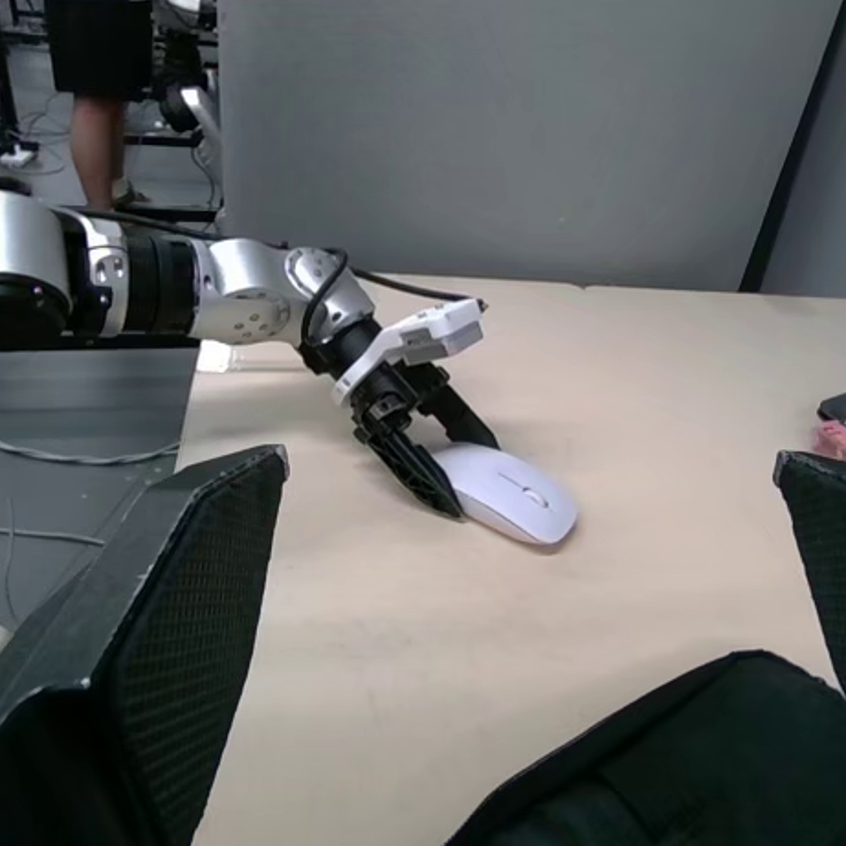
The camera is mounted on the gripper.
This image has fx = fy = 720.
Before I go further, how long is the mouse? (Unit: inches) In the real world, the longest dimension of the mouse is about 3.9 inches.
How far does the camera sit from the mouse? (Unit: inches) The range from the camera to the mouse is 17.9 inches.
